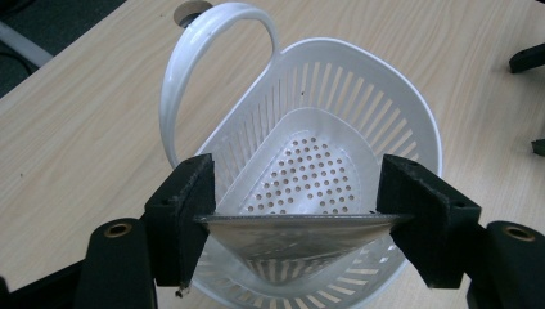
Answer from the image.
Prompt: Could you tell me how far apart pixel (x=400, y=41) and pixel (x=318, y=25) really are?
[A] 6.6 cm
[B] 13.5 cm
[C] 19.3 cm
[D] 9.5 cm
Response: [D]

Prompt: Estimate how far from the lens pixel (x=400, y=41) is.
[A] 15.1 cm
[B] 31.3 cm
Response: [B]

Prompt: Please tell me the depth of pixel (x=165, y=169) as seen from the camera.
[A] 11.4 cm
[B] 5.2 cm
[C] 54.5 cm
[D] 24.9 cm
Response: [D]

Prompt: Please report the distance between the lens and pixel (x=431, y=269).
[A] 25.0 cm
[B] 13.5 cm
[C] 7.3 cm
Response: [C]

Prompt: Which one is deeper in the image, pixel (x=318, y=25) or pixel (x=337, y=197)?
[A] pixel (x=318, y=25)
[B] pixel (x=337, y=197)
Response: [A]

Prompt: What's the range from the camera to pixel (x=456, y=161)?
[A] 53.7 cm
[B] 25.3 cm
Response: [B]

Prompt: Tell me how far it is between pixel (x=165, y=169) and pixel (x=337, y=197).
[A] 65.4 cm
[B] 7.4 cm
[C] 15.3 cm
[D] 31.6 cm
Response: [C]

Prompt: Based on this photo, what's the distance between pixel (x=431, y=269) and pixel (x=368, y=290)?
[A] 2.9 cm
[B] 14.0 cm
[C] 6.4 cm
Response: [C]

